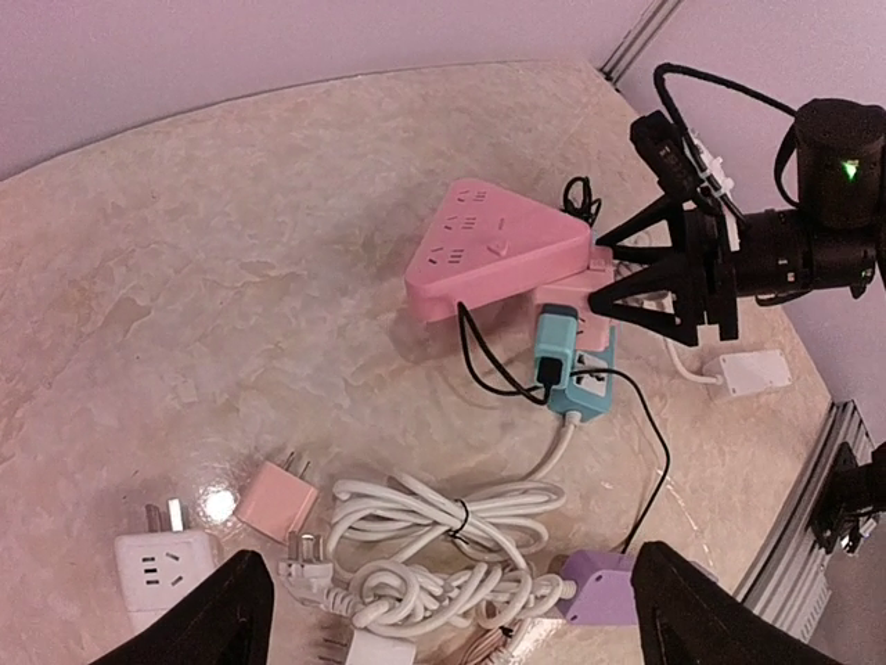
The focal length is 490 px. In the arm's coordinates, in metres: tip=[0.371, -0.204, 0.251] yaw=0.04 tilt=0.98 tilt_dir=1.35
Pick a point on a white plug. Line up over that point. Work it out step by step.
White plug: at (161, 564)
Where the gripper would land: (331, 569)
Error right in the image ~ -0.097 m
Error up in the image ~ -0.007 m
Image right, in the arm's axes = (cos(yaw), sin(yaw)) = (cos(0.04), sin(0.04)) = (0.999, 0.040)
Image up, in the arm's axes = (-sin(yaw), cos(yaw)) = (-0.040, 0.999)
Move = error right * image right + error up * image up = -0.097 * (0.999, 0.040) + (-0.007) * (-0.040, 0.999) = (-0.097, -0.011) m
New position = tip + move = (0.371, -0.204) + (-0.097, -0.011) = (0.274, -0.215) m
Length of the move = sqrt((-0.097)**2 + (-0.011)**2) = 0.098 m
Lined up already (within 0.02 m)? 0.098 >= 0.02, so no
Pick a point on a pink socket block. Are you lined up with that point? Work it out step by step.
Pink socket block: at (493, 243)
Where the gripper would land: (331, 569)
Error right in the image ~ 0.088 m
Error up in the image ~ 0.210 m
Image right, in the arm's axes = (cos(yaw), sin(yaw)) = (cos(0.04), sin(0.04)) = (0.999, 0.040)
Image up, in the arm's axes = (-sin(yaw), cos(yaw)) = (-0.040, 0.999)
Move = error right * image right + error up * image up = 0.088 * (0.999, 0.040) + 0.210 * (-0.040, 0.999) = (0.080, 0.213) m
New position = tip + move = (0.371, -0.204) + (0.080, 0.213) = (0.451, 0.009) m
Length of the move = sqrt(0.080**2 + 0.213**2) = 0.228 m
Lined up (within 0.02 m)? 0.228 >= 0.02, so no
